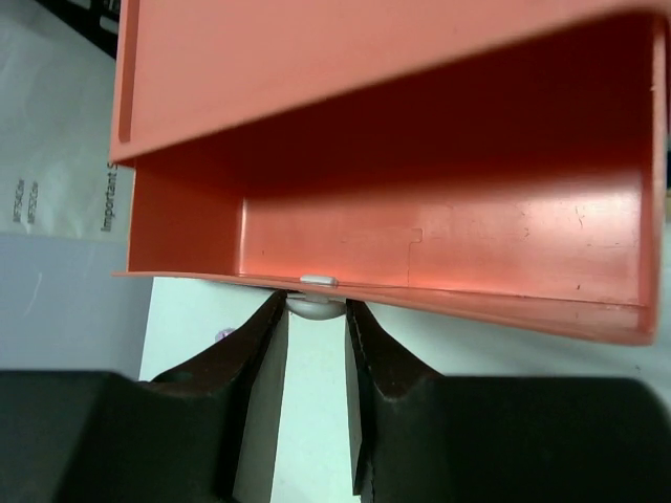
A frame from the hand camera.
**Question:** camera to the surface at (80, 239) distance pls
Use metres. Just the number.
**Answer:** 0.312

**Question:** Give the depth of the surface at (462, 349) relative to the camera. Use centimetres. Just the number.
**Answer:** 29.5

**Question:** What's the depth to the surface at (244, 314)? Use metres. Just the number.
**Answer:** 0.462

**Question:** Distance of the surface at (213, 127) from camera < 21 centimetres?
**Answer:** Yes.

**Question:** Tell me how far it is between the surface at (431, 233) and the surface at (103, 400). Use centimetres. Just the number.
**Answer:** 12.6

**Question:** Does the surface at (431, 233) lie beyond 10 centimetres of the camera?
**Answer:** Yes.

